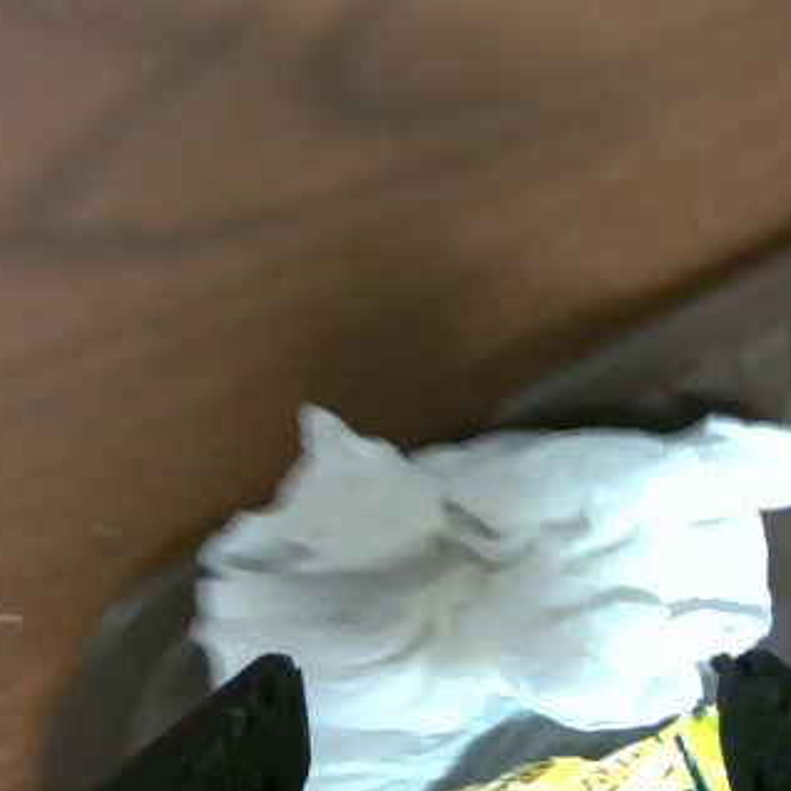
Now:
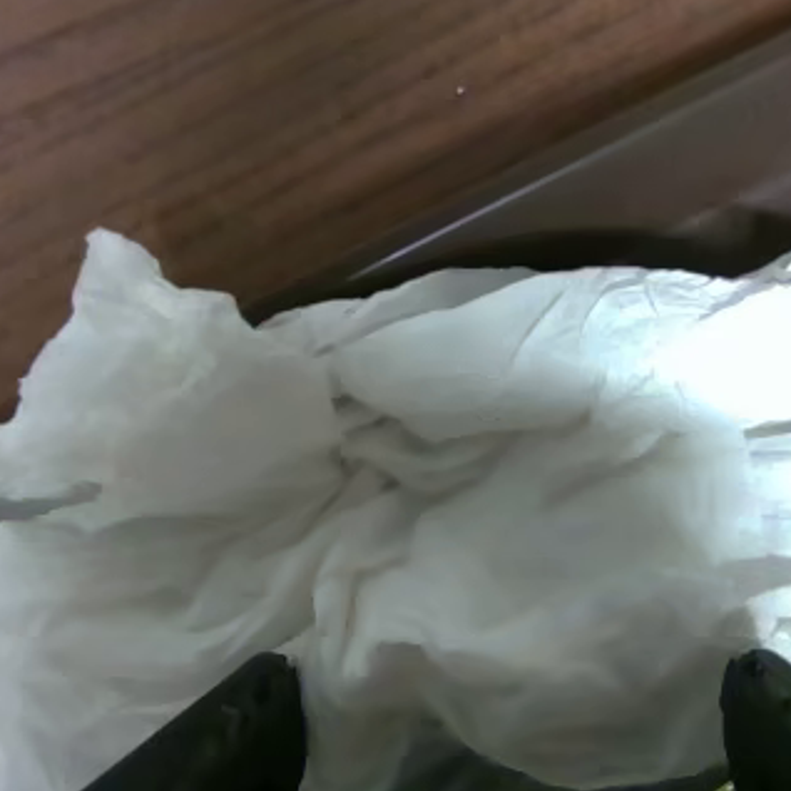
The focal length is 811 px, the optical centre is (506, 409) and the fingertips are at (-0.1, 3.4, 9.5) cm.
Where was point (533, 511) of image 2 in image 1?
[557, 573]
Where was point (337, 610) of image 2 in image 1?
[446, 628]
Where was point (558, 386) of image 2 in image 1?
[570, 502]
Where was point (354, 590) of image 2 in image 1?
[455, 616]
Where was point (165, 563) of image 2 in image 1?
[344, 598]
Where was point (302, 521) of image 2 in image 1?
[423, 575]
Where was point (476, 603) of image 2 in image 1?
[525, 625]
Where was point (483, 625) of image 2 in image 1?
[530, 638]
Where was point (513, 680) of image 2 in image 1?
[546, 668]
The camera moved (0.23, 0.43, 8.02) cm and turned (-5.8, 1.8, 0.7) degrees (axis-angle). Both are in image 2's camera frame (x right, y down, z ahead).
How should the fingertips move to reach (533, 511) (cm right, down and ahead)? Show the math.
Same point in image 1: (557, 573)
Lens distortion: small, but the parallax is too slight for a reliable depth
Depth ≈ 9.9 cm
Right of the camera = (x − centre x) × depth / focal length = (533 − 506) × 9.9 / 811 = 0.3 cm
Down from the camera = (y − centre y) × depth / focal length = (511 − 409) × 9.9 / 811 = 1.2 cm
From the fingertips = (right, down, depth) − fingertips = (0.3, 1.2, 9.9) − (-0.1, 3.4, 9.5) = (0.4, -2.2, 0.4) cm
Is that point where the fingertips would close? maybe
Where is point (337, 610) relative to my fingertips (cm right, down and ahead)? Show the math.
Same point in image 1: (446, 628)
Lens distortion: small
Without the rotation = (446, 628) rotated by (5.8, -1.8, -0.7) degrees = (424, 543)
Disparity in x = 424 − 337 = 87 px
Pixels from centre = 424 − 506 = -82 px
Depth = (focal length × move right − pixels from centre × move ahead) / disparity = (811 × 0.23 − (-82) × 8.02) / 87 = (186.53 − (-657.64)) / 87 = 844.17 / 87 = 9.7 cm
Right of the camera = (x − centre x) × depth / focal length = (337 − 506) × 9.7 / 811 = -2.0 cm
Down from the camera = (y − centre y) × depth / focal length = (610 − 409) × 9.7 / 811 = 2.4 cm
From the fingertips = (right, down, depth) − fingertips = (-2.0, 2.4, 9.7) − (-0.1, 3.4, 9.5) = (-1.9, -1.0, 0.2) cm
Is that point where the fingertips would close? maybe
